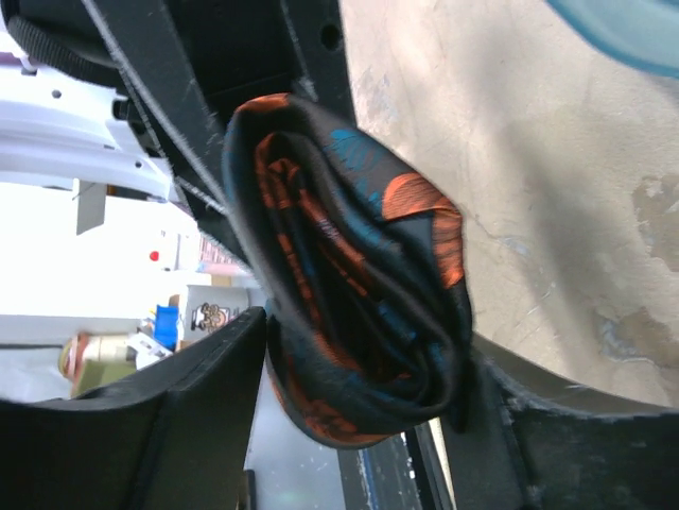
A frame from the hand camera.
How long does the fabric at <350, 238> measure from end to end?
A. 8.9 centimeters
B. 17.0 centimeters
A
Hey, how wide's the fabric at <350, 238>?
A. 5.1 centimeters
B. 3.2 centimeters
A
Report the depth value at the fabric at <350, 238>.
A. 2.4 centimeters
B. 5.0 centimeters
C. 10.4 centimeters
C
